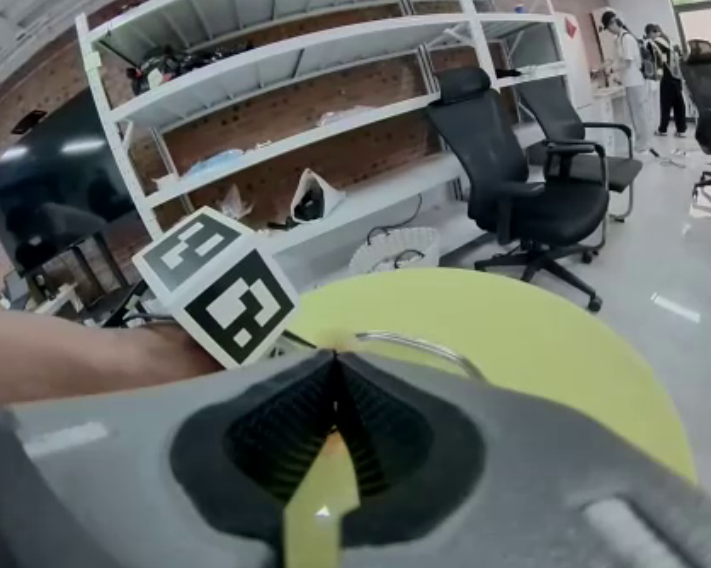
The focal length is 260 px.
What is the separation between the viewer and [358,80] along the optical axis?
1.514 meters

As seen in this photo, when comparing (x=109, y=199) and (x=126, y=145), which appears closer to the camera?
(x=126, y=145)

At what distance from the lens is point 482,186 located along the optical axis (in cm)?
109.6

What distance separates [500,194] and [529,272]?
55.2 cm

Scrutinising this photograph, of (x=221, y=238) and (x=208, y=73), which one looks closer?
(x=221, y=238)

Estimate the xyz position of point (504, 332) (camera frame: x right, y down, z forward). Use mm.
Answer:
(177, 63, 295)

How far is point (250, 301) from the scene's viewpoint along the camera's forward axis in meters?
0.150

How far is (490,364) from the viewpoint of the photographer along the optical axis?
0.270 meters

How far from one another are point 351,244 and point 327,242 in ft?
0.609

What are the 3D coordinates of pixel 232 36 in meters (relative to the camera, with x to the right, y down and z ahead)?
(-0.777, -1.544, 1.037)

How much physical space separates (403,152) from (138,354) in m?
2.133

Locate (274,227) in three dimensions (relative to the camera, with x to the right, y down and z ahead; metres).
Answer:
(-0.449, -0.308, 1.354)

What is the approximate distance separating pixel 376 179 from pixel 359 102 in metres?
0.619

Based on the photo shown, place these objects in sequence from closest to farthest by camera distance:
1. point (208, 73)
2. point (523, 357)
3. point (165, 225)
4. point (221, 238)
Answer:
point (221, 238)
point (523, 357)
point (208, 73)
point (165, 225)

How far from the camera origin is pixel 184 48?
0.963 metres

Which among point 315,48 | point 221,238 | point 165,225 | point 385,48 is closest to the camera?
point 221,238

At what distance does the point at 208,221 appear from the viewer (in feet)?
0.502

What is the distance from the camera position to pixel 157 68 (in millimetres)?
683

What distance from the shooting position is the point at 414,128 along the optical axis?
1.819 meters

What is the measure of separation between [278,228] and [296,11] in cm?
149.8

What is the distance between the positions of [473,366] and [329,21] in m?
2.162

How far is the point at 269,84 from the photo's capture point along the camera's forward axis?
1.272 m

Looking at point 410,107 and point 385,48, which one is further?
point 385,48
